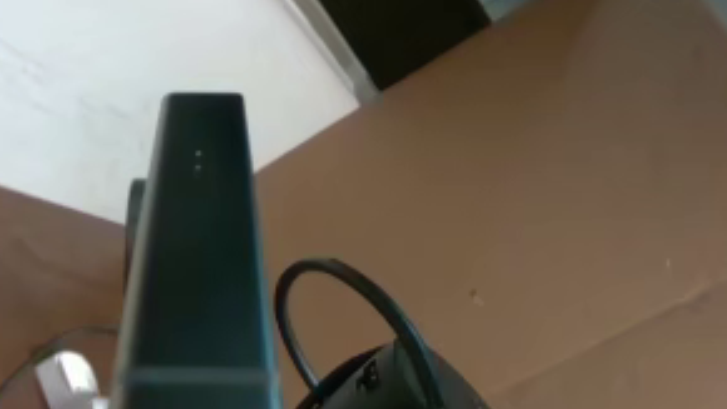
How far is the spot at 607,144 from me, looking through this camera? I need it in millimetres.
1035 millimetres
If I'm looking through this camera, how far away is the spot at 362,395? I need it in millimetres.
261 millimetres
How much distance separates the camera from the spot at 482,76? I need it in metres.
1.095 metres
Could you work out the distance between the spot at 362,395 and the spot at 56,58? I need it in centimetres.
53.3 centimetres
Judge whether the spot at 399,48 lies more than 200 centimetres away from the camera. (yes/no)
No
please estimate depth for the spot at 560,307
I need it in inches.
39.9 inches
